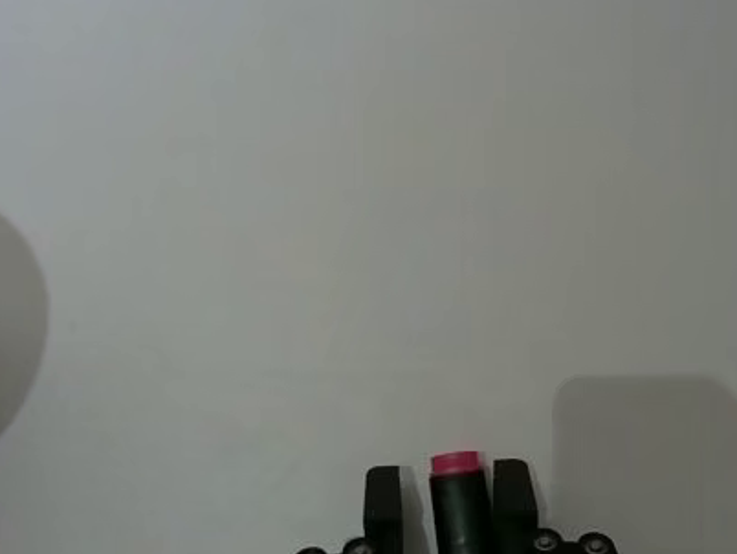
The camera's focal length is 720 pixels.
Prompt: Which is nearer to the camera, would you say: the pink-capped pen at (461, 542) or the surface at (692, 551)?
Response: The pink-capped pen at (461, 542) sits closer.

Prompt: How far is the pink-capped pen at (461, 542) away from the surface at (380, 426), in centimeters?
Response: That's roughly 5.1 centimeters.

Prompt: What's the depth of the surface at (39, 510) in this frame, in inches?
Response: 7.8 inches.

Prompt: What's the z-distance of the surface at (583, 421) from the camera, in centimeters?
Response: Close to 19.3 centimeters.

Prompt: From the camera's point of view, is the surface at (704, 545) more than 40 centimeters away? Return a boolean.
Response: false

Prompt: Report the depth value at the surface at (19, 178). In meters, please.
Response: About 0.227 meters.

